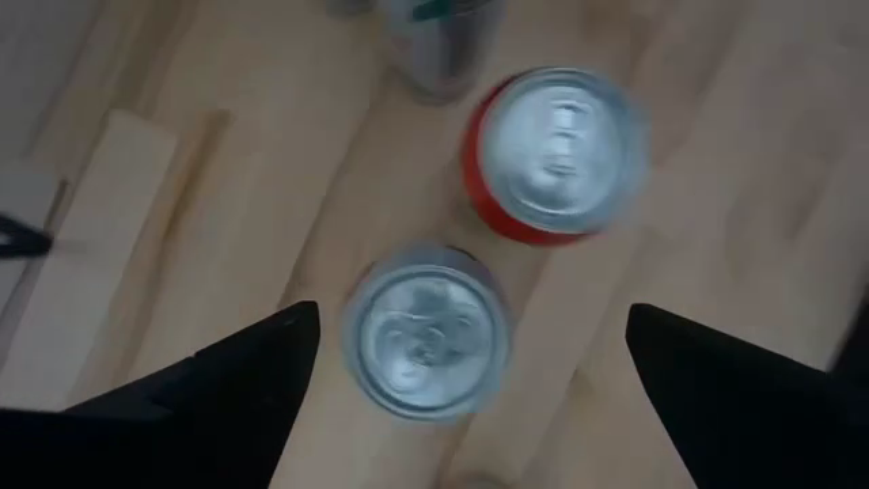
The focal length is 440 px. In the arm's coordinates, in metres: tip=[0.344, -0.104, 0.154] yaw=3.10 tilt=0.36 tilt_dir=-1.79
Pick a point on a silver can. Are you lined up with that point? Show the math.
Silver can: at (424, 338)
Spot straight below the gripper: (460, 306)
Error right in the picture ≈ -0.012 m
Error up in the picture ≈ -0.010 m
Picture right, in the arm's axes = (cos(yaw), sin(yaw)) = (cos(3.10), sin(3.10)) = (-0.999, 0.042)
Picture up, in the arm's axes = (-sin(yaw), cos(yaw)) = (-0.042, -0.999)
Move = error right × picture right + error up × picture up = -0.012 × (-0.999, 0.042) + (-0.010) × (-0.042, -0.999) = (0.012, 0.009) m
New position = tip + move = (0.344, -0.104) + (0.012, 0.009) = (0.356, -0.095) m
Length of the move = √(0.012² + 0.009²) = 0.015 m
Lined up (within 0.02 m)? 0.015 < 0.02, so yes
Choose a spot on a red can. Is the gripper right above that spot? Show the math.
Red can: at (557, 150)
Spot straight below the gripper: (460, 306)
Error right in the picture ≈ 0.033 m
Error up in the picture ≈ 0.053 m
Picture right, in the arm's axes = (cos(yaw), sin(yaw)) = (cos(3.10), sin(3.10)) = (-0.999, 0.042)
Picture up, in the arm's axes = (-sin(yaw), cos(yaw)) = (-0.042, -0.999)
Move = error right × picture right + error up × picture up = 0.033 × (-0.999, 0.042) + 0.053 × (-0.042, -0.999) = (-0.035, -0.052) m
New position = tip + move = (0.344, -0.104) + (-0.035, -0.052) = (0.309, -0.156) m
Length of the move = √((-0.035)² + (-0.052)²) = 0.063 m
Lined up (within 0.02 m)? 0.063 ≥ 0.02, so no
